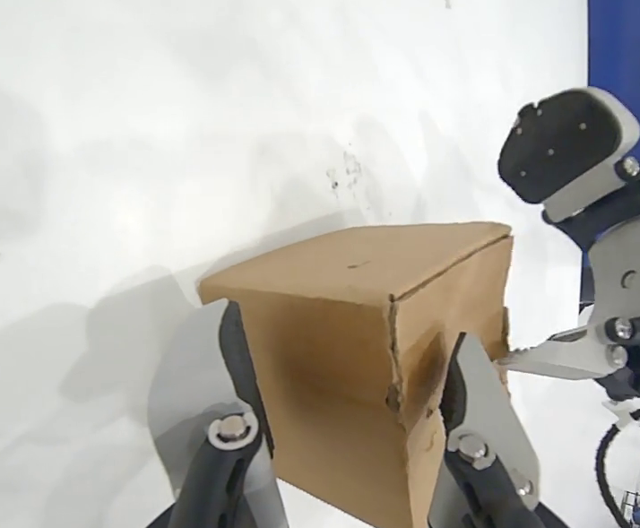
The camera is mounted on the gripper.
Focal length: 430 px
From the viewpoint of this photo, the point at (127, 186) is 140 millimetres away.
Of the point at (461, 434) and the point at (573, 176), nearest the camera position is the point at (461, 434).
Of the point at (435, 357) and the point at (133, 121), the one farther from the camera is the point at (133, 121).
The camera sees the point at (402, 480) at a depth of 115 millimetres.
Looking through the camera, the point at (616, 54) is about 487 millimetres away.
The actual distance between the point at (133, 121) and the point at (616, 54) is close to 554 millimetres.
